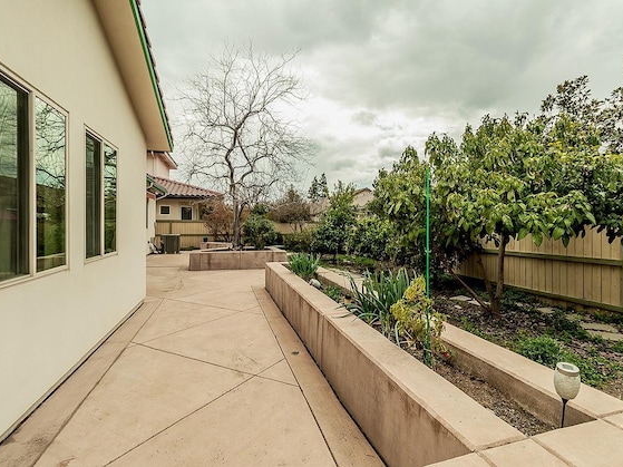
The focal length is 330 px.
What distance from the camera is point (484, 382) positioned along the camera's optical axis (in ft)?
7.98

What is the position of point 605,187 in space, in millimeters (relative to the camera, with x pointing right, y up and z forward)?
(3328, 517, 3570)

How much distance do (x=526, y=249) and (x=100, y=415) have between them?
6.65 meters

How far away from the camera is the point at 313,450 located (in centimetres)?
228

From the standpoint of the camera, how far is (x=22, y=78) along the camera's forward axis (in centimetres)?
273

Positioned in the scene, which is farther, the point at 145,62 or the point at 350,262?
the point at 350,262

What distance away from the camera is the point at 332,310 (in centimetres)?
375

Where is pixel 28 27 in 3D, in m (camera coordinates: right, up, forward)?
(-2.30, 1.68, 2.82)

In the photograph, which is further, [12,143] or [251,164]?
[251,164]

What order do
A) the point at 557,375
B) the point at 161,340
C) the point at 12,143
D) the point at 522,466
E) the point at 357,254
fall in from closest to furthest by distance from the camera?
the point at 522,466 < the point at 557,375 < the point at 12,143 < the point at 161,340 < the point at 357,254

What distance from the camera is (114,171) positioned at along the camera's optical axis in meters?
5.08

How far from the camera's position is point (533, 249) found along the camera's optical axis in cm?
583

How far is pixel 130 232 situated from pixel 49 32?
135 inches

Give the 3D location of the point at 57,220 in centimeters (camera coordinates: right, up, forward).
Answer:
(-249, 13, 338)

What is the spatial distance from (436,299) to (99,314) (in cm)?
530

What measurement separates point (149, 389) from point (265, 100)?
393 inches

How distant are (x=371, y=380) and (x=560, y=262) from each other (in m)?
4.80

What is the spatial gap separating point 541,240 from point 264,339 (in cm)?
356

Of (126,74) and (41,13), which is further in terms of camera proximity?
(126,74)

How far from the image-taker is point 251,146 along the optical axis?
11.5 meters

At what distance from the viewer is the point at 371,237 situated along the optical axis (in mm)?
9873

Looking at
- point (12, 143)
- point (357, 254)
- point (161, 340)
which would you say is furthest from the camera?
point (357, 254)

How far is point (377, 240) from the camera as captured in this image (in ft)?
31.3
